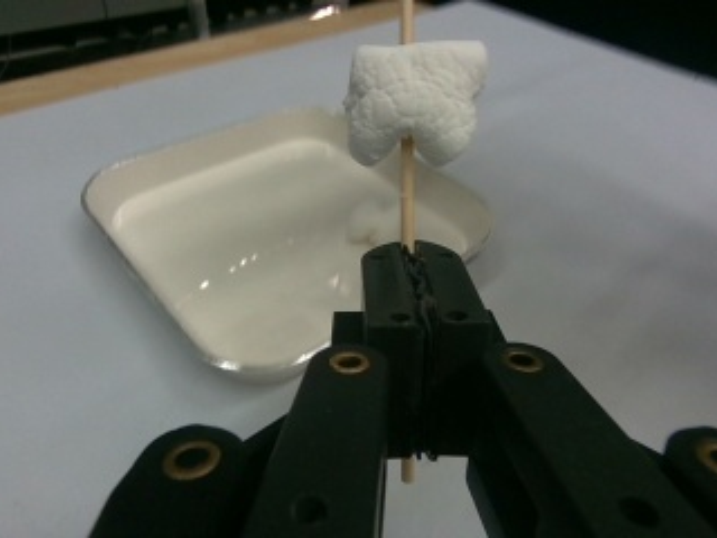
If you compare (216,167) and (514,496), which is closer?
(514,496)

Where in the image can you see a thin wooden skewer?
(404, 211)

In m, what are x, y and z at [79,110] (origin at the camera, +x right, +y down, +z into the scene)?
(-0.178, -0.101, 0.310)

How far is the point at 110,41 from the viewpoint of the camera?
1.841m

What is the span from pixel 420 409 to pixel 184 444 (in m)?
0.038

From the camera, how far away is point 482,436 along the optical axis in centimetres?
7.5

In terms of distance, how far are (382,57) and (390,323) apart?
0.214ft

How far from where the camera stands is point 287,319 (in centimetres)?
19.8

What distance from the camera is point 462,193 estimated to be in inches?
9.49

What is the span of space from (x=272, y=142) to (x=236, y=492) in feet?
0.841

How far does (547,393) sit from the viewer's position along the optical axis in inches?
2.57

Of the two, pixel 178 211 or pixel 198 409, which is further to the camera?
pixel 178 211

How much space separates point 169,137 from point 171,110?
0.114 feet

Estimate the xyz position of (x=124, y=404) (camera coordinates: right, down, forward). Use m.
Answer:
(-0.081, 0.047, 0.169)

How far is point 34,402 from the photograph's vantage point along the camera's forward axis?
16.7cm

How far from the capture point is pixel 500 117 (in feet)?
1.118

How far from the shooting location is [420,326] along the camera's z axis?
0.260 ft
